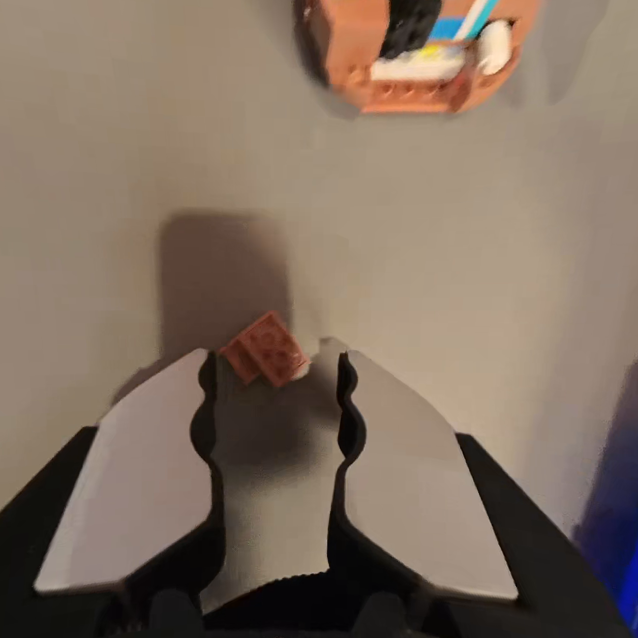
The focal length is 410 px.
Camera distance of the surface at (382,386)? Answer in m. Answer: 0.110 m.
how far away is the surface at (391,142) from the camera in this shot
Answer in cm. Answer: 16.9 cm.
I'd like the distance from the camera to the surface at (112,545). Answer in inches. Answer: 2.3 in.
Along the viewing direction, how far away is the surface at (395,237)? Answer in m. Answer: 0.165 m.
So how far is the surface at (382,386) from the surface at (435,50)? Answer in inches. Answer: 4.6 in.
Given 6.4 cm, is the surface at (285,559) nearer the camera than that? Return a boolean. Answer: False
